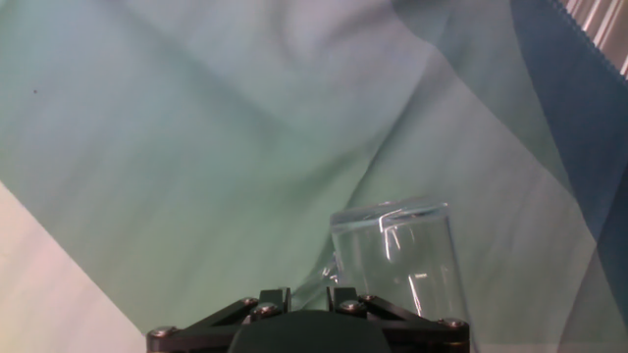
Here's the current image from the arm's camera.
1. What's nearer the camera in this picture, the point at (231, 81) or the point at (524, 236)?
point at (231, 81)
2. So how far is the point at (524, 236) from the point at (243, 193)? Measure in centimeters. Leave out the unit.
22.6
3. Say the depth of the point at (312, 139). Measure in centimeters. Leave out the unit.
29.7
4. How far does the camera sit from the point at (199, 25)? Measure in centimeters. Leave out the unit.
27.6
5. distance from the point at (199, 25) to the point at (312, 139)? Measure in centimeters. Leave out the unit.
10.1
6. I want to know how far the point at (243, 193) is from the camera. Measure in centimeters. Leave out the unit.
28.1
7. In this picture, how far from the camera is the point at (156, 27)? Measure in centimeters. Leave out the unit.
26.8
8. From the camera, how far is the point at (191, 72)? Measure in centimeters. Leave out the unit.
27.4
